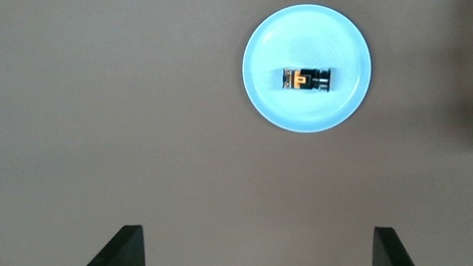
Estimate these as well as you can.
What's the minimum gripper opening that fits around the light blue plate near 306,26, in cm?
18.7 cm.
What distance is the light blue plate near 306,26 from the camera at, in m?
0.569 m.
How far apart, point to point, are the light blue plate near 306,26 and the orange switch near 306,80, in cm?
8.2 cm.
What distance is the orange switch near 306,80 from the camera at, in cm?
55.1 cm.
